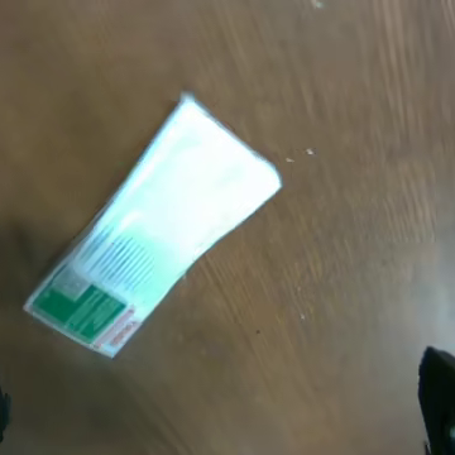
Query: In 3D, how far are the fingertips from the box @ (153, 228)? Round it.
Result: 8 cm
